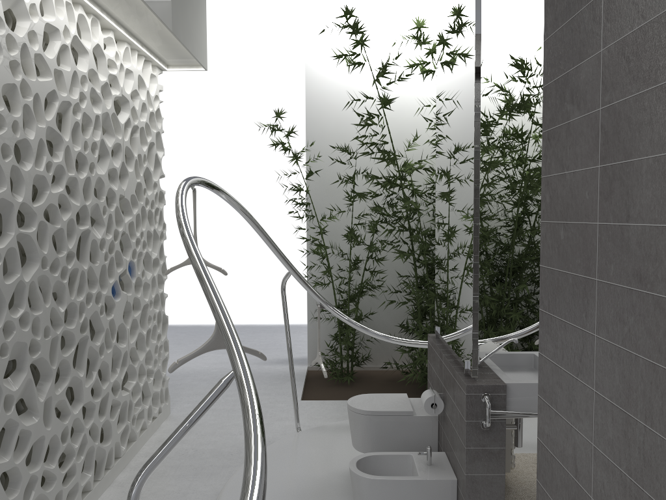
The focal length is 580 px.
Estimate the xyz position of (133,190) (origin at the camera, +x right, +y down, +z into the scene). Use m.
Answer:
(-1.52, -0.45, 4.40)

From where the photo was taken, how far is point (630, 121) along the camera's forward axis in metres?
1.21

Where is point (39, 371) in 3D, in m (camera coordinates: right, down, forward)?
(-1.58, 0.65, 3.10)

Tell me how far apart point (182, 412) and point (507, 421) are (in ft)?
10.2

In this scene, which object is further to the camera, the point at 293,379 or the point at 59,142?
the point at 293,379

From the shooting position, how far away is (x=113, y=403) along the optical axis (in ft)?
13.4

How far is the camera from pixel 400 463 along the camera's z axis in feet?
10.9

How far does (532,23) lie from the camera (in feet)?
22.0

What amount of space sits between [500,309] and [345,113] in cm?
288

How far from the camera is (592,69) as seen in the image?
139 centimetres

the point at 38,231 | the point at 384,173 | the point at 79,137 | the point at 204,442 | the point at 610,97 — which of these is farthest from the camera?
the point at 384,173

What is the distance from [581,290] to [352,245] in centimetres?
545

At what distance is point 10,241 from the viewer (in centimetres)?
275

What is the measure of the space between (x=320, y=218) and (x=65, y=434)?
407cm

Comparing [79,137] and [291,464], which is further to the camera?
[291,464]

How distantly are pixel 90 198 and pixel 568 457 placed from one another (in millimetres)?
3153

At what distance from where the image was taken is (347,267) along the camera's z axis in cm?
690

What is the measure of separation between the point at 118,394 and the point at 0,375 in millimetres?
1494

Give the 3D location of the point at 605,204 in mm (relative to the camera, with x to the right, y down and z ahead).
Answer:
(625, -104, 1321)

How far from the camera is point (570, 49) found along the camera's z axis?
1.52 metres

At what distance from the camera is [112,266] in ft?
13.2

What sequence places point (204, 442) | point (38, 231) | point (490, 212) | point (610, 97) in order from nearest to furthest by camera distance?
point (610, 97), point (38, 231), point (204, 442), point (490, 212)

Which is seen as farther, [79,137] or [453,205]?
[79,137]
